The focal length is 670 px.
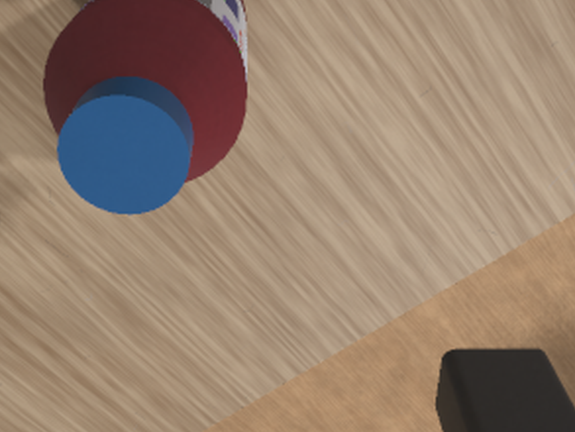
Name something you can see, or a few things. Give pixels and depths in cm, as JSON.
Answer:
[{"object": "bottle", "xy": [150, 81], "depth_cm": 15.5}]

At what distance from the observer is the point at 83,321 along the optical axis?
13.07 inches

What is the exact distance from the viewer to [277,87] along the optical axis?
0.909 feet

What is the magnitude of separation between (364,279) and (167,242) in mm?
96

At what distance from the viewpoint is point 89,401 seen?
359 mm

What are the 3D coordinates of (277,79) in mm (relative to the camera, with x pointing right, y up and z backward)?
(-4, 56, -275)

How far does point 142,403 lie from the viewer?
362 mm

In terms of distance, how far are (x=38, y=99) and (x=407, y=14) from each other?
0.154 metres

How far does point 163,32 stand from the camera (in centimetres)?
16.6

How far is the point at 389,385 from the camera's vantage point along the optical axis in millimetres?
1569

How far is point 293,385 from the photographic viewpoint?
1554 mm

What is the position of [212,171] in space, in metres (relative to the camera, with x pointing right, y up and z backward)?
(-0.033, 0.020, -0.295)

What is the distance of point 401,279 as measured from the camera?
0.329 m
